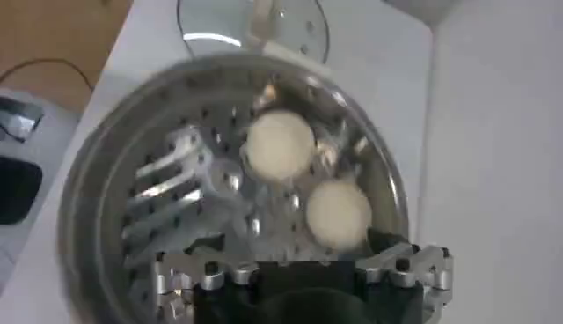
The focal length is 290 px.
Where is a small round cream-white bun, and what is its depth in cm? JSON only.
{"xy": [339, 209], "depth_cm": 29.2}
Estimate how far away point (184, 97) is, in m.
0.282
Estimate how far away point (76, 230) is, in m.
0.207
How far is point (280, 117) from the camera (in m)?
0.294
